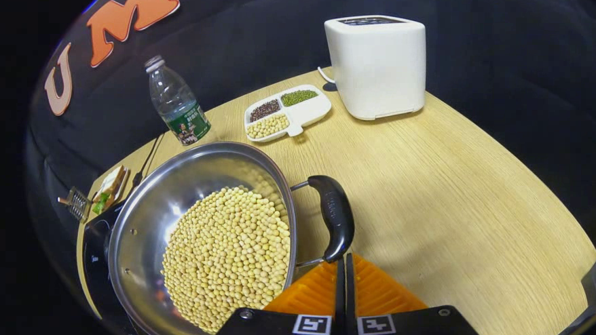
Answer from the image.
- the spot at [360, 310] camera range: 7.5 cm
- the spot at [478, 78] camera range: 45.9 cm
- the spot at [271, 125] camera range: 33.2 cm
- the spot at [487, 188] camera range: 16.0 cm
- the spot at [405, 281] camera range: 13.9 cm
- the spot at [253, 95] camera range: 51.0 cm
